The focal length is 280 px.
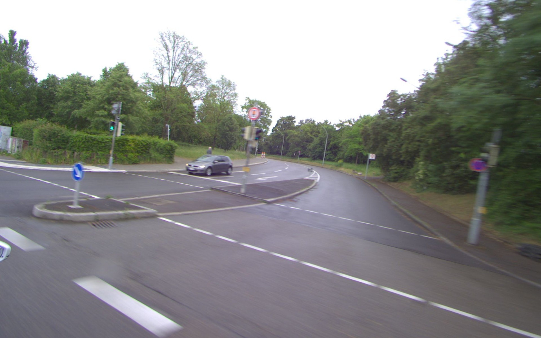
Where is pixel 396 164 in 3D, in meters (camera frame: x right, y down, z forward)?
(12.97, -1.20, 29.05)

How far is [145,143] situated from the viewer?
21293 millimetres

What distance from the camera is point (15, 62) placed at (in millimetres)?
27530

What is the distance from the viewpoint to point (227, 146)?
38220 millimetres

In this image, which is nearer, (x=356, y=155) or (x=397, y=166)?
(x=397, y=166)

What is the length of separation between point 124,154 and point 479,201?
2270 cm

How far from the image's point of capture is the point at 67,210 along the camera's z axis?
21.0ft

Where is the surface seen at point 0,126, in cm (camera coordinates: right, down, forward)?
(-2314, -407, 2371)

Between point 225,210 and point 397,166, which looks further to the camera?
point 397,166

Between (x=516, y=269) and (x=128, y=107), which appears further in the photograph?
(x=128, y=107)

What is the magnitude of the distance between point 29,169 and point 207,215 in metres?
12.6

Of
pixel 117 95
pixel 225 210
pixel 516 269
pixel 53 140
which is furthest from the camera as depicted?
pixel 117 95

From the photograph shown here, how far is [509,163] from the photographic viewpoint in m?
10.2

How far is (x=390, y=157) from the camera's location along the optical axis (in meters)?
31.3

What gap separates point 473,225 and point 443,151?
40.1ft

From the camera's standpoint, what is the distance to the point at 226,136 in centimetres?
3810

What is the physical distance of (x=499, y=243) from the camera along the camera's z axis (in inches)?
366

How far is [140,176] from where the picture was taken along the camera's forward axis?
16330 millimetres

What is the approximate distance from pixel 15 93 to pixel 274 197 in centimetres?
2699

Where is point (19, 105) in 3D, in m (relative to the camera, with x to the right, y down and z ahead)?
(-23.88, -6.45, 26.33)

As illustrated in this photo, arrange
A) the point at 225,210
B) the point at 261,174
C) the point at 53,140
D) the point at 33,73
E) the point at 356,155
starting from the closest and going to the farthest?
the point at 225,210 < the point at 53,140 < the point at 261,174 < the point at 33,73 < the point at 356,155

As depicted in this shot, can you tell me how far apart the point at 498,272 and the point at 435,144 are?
16.9m

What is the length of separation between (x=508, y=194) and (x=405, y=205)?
5.42m
